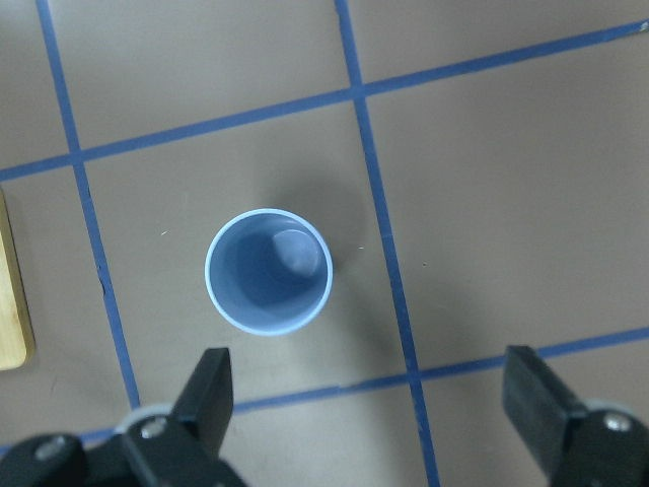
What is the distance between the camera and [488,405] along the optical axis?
1.285 feet

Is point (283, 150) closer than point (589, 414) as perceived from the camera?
No

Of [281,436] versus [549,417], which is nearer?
[549,417]

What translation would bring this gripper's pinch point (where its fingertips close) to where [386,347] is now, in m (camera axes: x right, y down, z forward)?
(0.033, 0.048, 0.232)

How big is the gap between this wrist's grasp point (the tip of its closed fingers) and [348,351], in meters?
0.240

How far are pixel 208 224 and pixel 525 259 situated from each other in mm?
259

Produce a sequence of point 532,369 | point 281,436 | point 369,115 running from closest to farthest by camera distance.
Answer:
point 532,369 < point 369,115 < point 281,436

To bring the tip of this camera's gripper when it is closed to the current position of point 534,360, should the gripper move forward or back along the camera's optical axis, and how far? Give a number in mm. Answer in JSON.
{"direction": "back", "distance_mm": 29}

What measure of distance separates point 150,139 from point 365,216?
0.611 ft

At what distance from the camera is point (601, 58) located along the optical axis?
364 millimetres

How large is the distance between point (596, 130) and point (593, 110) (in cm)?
1.6

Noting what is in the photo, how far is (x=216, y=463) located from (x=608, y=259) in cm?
38.1

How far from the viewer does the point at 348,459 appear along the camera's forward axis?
1.317ft

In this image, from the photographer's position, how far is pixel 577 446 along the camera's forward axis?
0.091 meters

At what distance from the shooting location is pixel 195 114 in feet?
1.257

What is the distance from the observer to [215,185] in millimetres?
387

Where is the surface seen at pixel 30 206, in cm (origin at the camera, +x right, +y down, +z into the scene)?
(-25.3, -3.0, 39.6)

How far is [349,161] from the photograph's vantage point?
1.248ft

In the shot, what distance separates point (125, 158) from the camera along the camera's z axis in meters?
0.389

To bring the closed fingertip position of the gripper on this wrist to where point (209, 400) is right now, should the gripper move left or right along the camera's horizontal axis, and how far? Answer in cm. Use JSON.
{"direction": "left", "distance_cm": 4.3}

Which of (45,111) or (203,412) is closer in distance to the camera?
(203,412)

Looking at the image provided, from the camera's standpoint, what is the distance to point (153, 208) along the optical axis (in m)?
0.391

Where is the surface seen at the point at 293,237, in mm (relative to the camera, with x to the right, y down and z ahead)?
(-32, -3, 387)

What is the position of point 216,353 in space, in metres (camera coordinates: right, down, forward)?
(-0.034, 0.032, 0.138)

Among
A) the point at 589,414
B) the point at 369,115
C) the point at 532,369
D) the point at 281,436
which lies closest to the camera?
the point at 589,414

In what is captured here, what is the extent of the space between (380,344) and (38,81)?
35.5cm

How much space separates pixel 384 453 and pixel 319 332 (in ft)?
0.383
